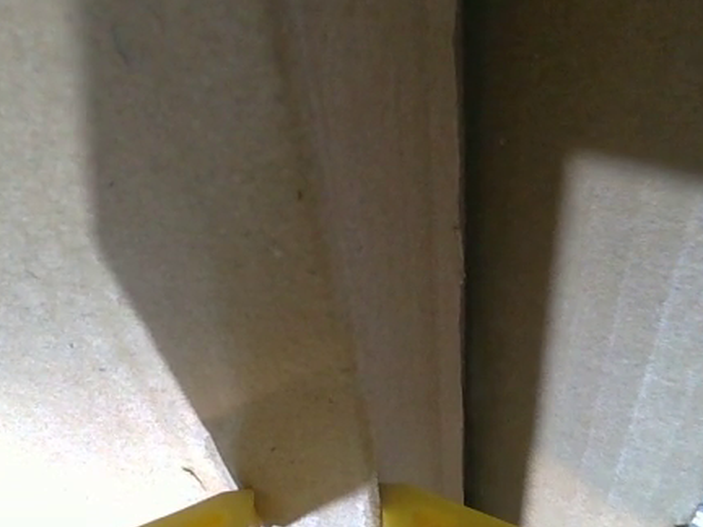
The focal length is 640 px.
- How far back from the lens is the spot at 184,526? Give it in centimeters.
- approx. 7.5 centimeters
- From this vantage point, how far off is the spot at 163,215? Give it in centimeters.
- approx. 6.2 centimeters
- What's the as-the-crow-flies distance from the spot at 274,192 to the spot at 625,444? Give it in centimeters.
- approx. 9.4 centimeters
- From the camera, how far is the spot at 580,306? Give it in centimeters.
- approx. 10.6 centimeters
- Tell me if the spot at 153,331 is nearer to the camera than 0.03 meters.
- no
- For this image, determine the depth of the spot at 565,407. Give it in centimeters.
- approx. 12.0 centimeters
